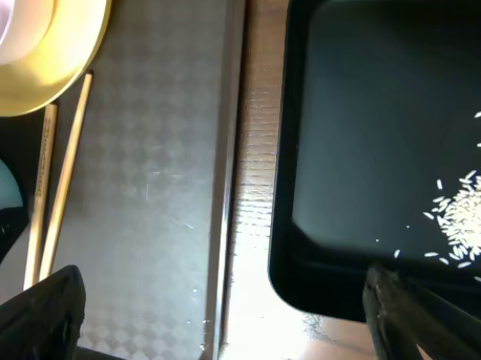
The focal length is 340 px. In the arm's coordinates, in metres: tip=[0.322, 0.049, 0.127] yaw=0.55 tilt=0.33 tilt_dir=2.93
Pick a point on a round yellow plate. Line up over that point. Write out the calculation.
Round yellow plate: at (6, 90)
Going straight down, the gripper lands at: (268, 181)
Offset right in the image ≈ -0.196 m
Offset up in the image ≈ 0.061 m
Image right, in the arm's axes = (cos(yaw), sin(yaw)) = (cos(0.55), sin(0.55)) = (0.853, 0.523)
Image up, in the arm's axes = (-sin(yaw), cos(yaw)) = (-0.523, 0.853)
Move = offset right * image right + offset up * image up = -0.196 * (0.853, 0.523) + 0.061 * (-0.523, 0.853) = (-0.199, -0.050) m
New position = tip + move = (0.322, 0.049) + (-0.199, -0.050) = (0.123, -0.001) m
Length of the move = sqrt((-0.199)^2 + (-0.050)^2) = 0.205 m
Lined up to begin with (within 0.02 m)? 0.205 >= 0.02, so no
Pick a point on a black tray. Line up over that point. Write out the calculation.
Black tray: at (411, 51)
Going straight down, the gripper lands at: (268, 181)
Offset right in the image ≈ 0.076 m
Offset up in the image ≈ 0.080 m
Image right, in the arm's axes = (cos(yaw), sin(yaw)) = (cos(0.55), sin(0.55)) = (0.853, 0.523)
Image up, in the arm's axes = (-sin(yaw), cos(yaw)) = (-0.523, 0.853)
Move = offset right * image right + offset up * image up = 0.076 * (0.853, 0.523) + 0.080 * (-0.523, 0.853) = (0.023, 0.108) m
New position = tip + move = (0.322, 0.049) + (0.023, 0.108) = (0.345, 0.157) m
Length of the move = sqrt(0.023^2 + 0.108^2) = 0.110 m
Lined up to begin with (within 0.02 m)? 0.110 >= 0.02, so no
